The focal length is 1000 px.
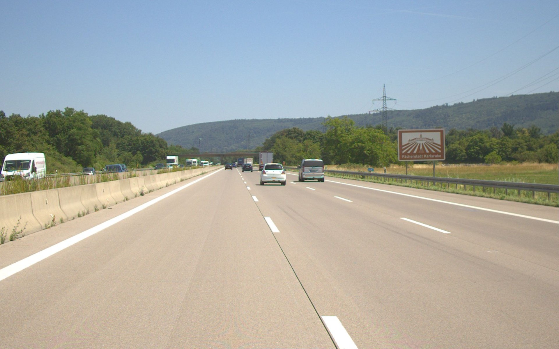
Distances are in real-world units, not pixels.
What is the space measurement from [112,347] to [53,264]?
6912mm

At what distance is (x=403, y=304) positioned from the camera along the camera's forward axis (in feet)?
35.6

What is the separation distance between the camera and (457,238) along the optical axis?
805 inches

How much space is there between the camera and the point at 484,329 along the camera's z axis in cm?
929

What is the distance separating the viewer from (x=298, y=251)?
17.2 meters

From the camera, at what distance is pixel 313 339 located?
342 inches

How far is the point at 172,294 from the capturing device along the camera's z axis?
1150 cm

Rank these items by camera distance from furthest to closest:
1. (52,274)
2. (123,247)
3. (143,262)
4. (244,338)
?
(123,247)
(143,262)
(52,274)
(244,338)

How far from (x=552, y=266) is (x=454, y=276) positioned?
2293mm

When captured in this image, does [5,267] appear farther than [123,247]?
No

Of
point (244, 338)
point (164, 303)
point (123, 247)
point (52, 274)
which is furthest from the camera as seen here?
point (123, 247)

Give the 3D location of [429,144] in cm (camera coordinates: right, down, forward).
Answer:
(1175, -201, 7710)

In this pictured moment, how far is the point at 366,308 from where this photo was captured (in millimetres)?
10577

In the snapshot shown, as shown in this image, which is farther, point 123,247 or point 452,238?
point 452,238

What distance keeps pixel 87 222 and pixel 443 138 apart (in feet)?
181

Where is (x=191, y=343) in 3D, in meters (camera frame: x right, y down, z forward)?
(-0.74, 1.48, 8.57)

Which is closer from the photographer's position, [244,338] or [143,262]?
[244,338]

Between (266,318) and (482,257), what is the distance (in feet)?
24.3

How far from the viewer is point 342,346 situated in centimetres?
840

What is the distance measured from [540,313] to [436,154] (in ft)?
221

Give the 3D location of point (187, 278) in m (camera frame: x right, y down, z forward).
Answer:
(-1.20, 1.41, 13.18)

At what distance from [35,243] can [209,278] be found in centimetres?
631

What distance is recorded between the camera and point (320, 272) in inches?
553
